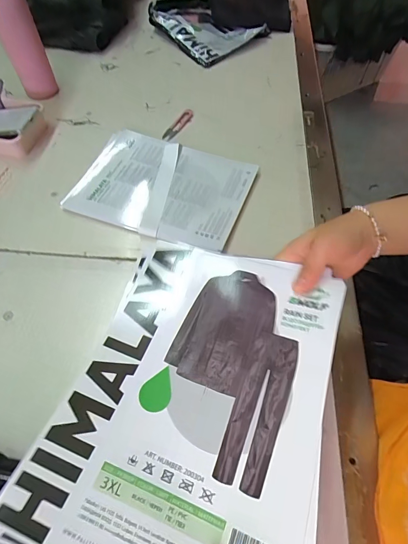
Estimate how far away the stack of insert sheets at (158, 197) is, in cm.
60.3
